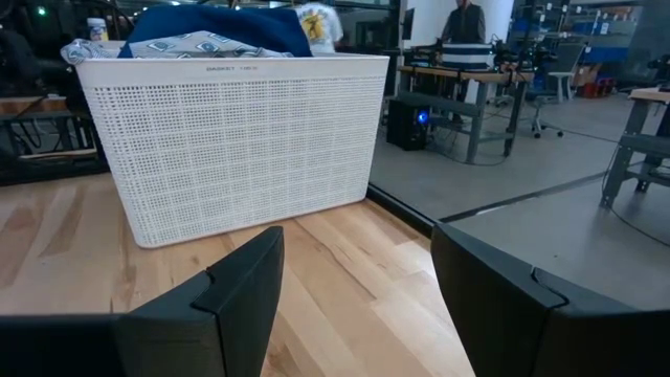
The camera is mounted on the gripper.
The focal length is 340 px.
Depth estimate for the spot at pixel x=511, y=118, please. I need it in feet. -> I'd estimate 11.2 feet.
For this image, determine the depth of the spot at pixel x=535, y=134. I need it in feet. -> Close to 14.0 feet.
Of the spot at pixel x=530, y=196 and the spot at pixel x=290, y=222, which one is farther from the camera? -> The spot at pixel x=530, y=196, by depth.
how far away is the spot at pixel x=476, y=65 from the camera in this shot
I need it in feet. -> That's 10.4 feet.
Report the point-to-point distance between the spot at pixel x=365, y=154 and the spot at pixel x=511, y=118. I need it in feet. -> Just about 11.4 feet.
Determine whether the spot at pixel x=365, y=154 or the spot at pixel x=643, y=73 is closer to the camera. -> Going with the spot at pixel x=365, y=154.
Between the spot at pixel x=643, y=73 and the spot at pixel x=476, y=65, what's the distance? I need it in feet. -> Roughly 12.1 feet.
